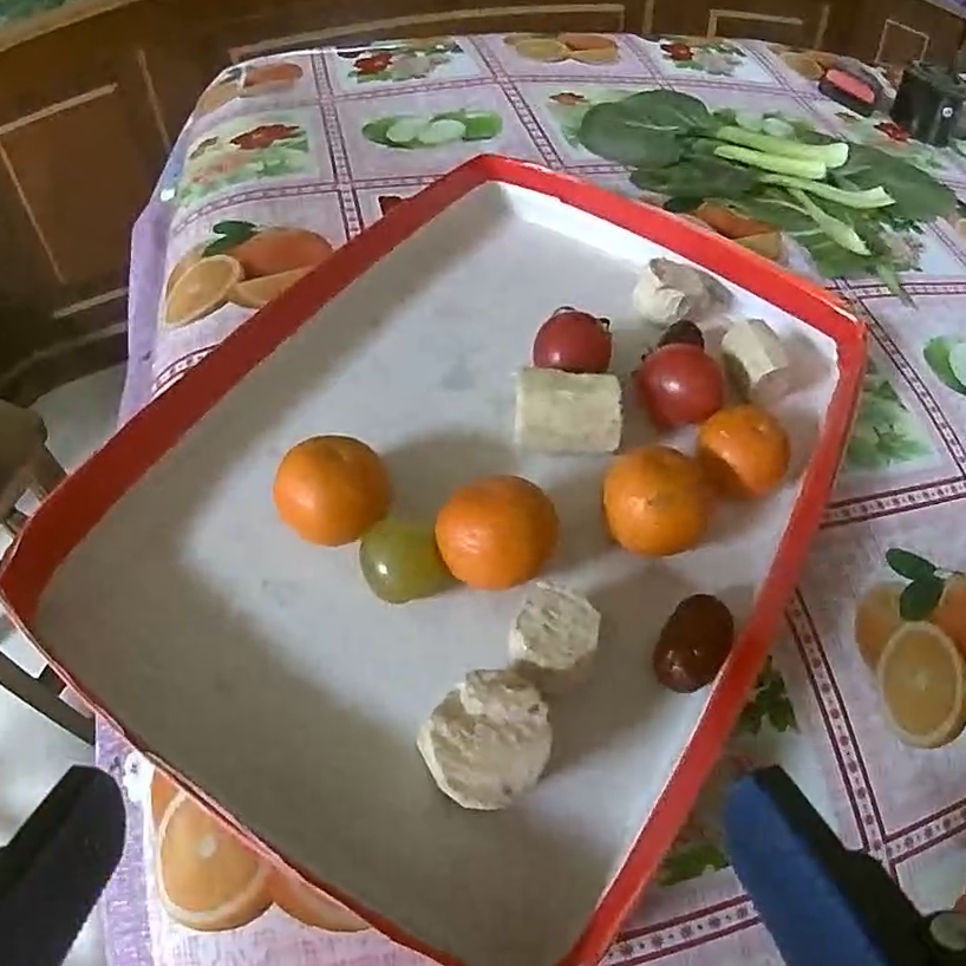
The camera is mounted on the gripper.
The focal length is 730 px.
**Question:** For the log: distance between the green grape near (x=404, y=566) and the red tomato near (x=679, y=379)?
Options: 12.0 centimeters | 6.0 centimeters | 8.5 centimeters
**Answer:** 12.0 centimeters

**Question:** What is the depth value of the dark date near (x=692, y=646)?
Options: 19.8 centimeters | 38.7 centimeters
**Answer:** 19.8 centimeters

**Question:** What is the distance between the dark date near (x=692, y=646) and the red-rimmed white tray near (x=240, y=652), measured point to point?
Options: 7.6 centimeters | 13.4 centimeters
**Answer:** 13.4 centimeters

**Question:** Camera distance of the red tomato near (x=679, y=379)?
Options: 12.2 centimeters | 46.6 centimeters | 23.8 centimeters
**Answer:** 23.8 centimeters

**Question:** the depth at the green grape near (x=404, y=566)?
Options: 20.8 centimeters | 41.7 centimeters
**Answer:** 20.8 centimeters

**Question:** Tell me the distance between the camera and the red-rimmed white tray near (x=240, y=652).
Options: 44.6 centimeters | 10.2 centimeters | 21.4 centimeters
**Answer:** 21.4 centimeters

